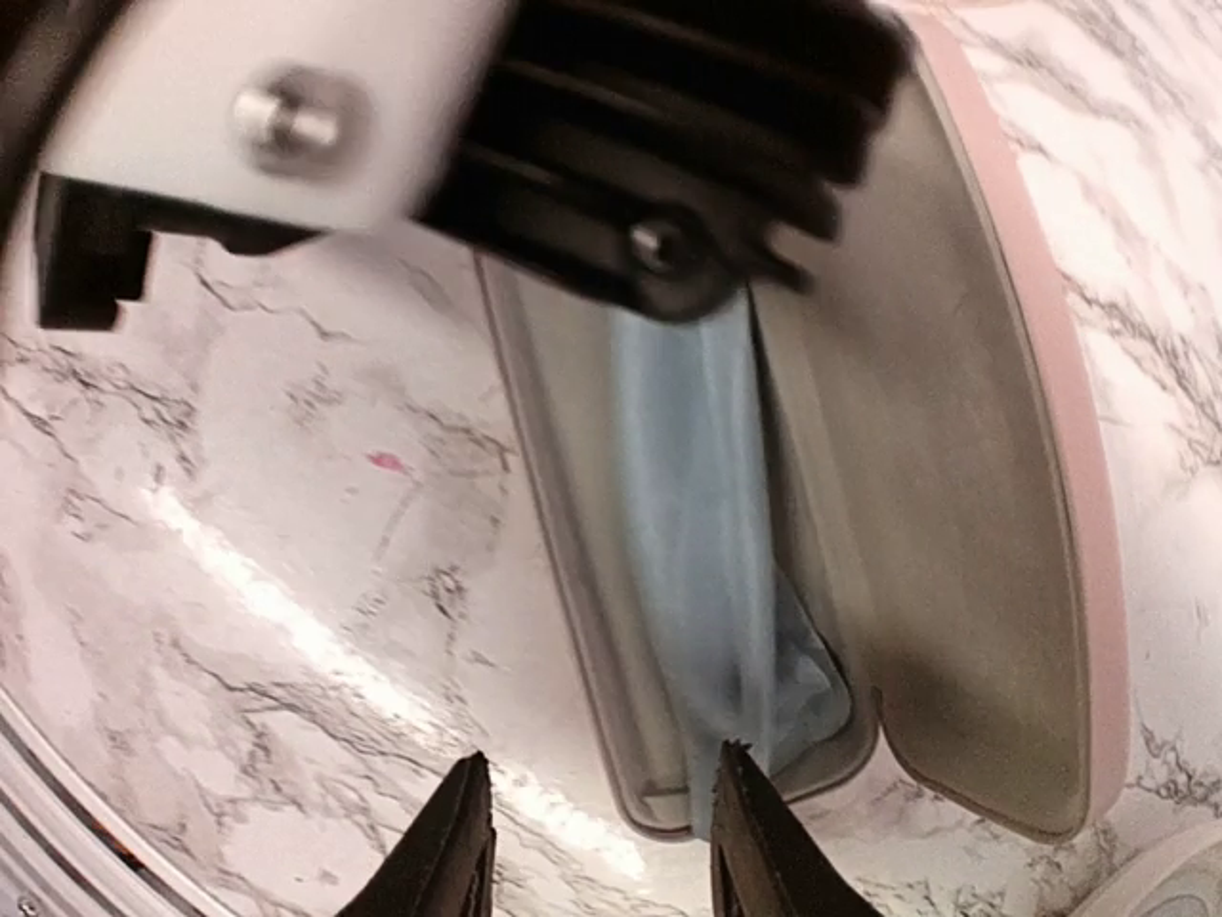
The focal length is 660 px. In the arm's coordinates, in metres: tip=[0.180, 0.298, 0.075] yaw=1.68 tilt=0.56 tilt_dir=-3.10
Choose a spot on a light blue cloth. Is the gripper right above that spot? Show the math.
Light blue cloth: pixel (749, 669)
Going straight down, the gripper lands at: (588, 692)
Offset right in the picture ~ 0.037 m
Offset up in the picture ~ 0.008 m
Picture right, in the arm's axes = (cos(yaw), sin(yaw)) = (cos(1.68), sin(1.68)) = (-0.109, 0.994)
Picture up, in the arm's axes = (-sin(yaw), cos(yaw)) = (-0.994, -0.109)
Move = offset right * picture right + offset up * picture up = 0.037 * (-0.109, 0.994) + 0.008 * (-0.994, -0.109) = (-0.012, 0.036) m
New position = tip + move = (0.180, 0.298) + (-0.012, 0.036) = (0.168, 0.334) m
Length of the move = sqrt((-0.012)**2 + 0.036**2) = 0.038 m
Lined up (within 0.02 m)? 0.038 >= 0.02, so no
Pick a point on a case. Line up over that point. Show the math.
Case: pixel (944, 524)
Going straight down, the gripper lands at: (588, 692)
Offset right in the picture ~ 0.070 m
Offset up in the picture ~ 0.040 m
Picture right, in the arm's axes = (cos(yaw), sin(yaw)) = (cos(1.68), sin(1.68)) = (-0.109, 0.994)
Picture up, in the arm's axes = (-sin(yaw), cos(yaw)) = (-0.994, -0.109)
Move = offset right * picture right + offset up * picture up = 0.070 * (-0.109, 0.994) + 0.040 * (-0.994, -0.109) = (-0.047, 0.065) m
New position = tip + move = (0.180, 0.298) + (-0.047, 0.065) = (0.133, 0.363) m
Length of the move = sqrt((-0.047)**2 + 0.065**2) = 0.080 m
Lined up to begin with (within 0.02 m)? 0.080 >= 0.02, so no
